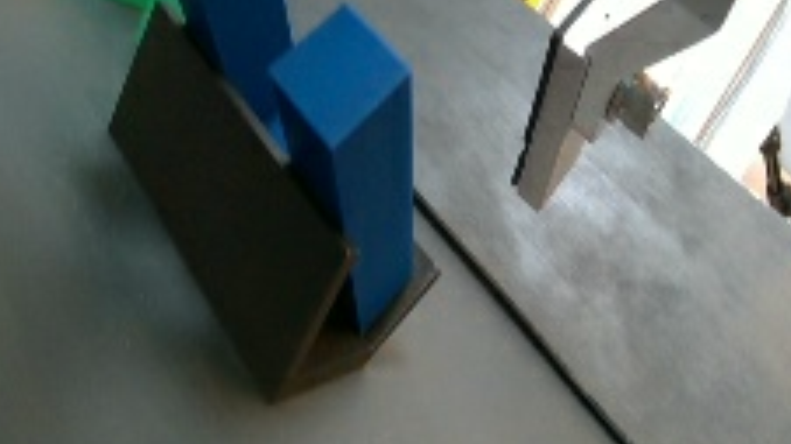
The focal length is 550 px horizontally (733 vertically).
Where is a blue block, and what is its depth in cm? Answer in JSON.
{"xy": [348, 99], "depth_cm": 15.2}
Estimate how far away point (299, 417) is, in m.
0.18
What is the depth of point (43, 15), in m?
0.27
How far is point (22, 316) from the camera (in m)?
0.14
